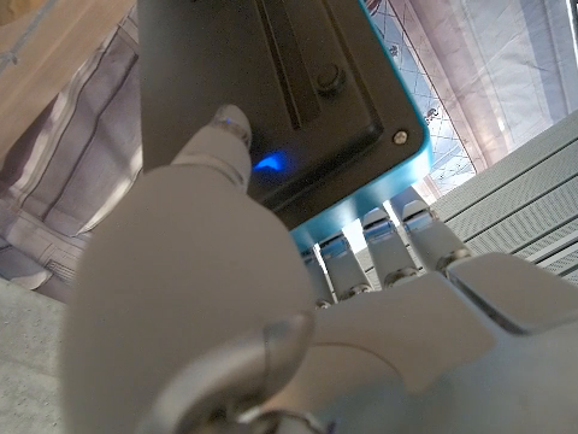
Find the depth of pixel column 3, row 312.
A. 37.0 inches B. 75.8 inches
A.
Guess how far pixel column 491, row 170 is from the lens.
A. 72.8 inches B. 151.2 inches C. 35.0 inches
A.
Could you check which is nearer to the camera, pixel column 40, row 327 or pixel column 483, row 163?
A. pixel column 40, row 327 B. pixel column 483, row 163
B.
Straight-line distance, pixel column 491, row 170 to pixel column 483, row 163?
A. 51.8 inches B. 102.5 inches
A.
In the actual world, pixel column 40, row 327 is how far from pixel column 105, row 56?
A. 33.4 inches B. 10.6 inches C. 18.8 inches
A.
